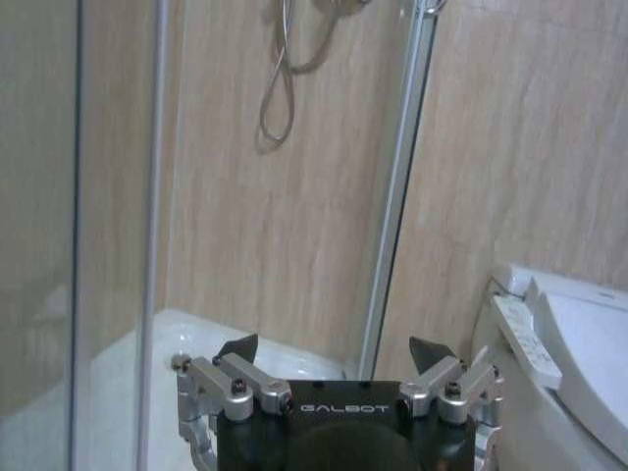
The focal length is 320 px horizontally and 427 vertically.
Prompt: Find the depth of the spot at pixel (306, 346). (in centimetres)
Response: Depth: 128.3 centimetres.

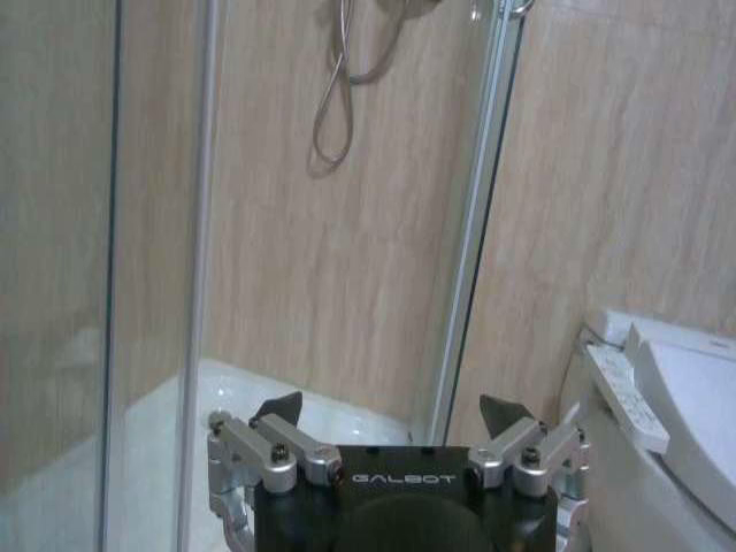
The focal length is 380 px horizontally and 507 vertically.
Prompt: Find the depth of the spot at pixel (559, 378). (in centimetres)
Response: Depth: 120.7 centimetres.

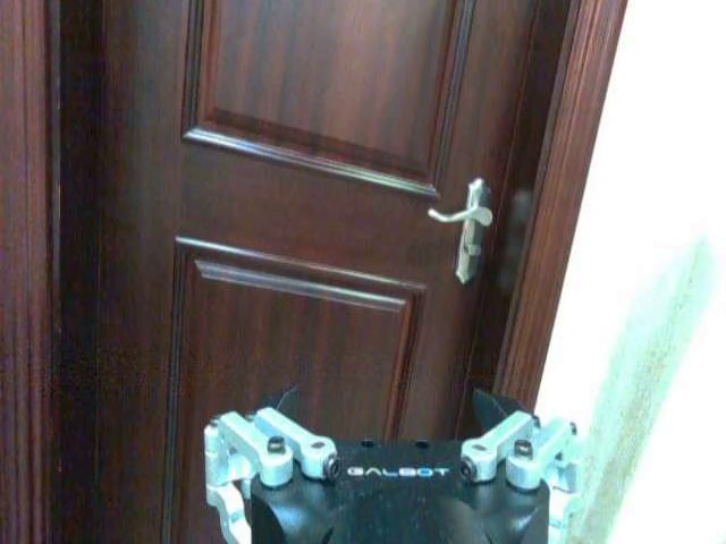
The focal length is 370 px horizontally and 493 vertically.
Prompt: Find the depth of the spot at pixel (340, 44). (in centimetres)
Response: Depth: 62.8 centimetres.

